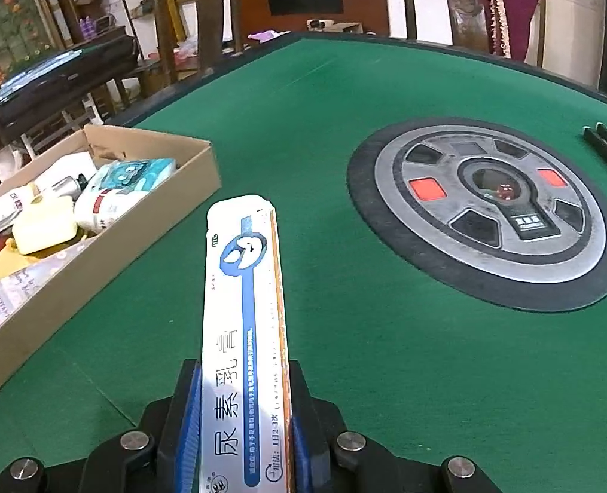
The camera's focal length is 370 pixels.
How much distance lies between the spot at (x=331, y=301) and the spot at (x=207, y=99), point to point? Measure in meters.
Best guess: 0.35 meters.
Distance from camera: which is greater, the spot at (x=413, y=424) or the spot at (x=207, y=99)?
The spot at (x=207, y=99) is further away.
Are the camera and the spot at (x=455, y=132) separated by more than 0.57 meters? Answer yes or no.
no
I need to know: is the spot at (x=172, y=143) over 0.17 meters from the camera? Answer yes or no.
yes
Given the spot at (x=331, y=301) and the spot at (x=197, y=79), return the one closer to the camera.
That would be the spot at (x=331, y=301).
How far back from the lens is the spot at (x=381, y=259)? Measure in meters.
Close to 0.20 meters.
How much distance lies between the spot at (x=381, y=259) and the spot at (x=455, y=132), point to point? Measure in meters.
About 0.19 meters apart.
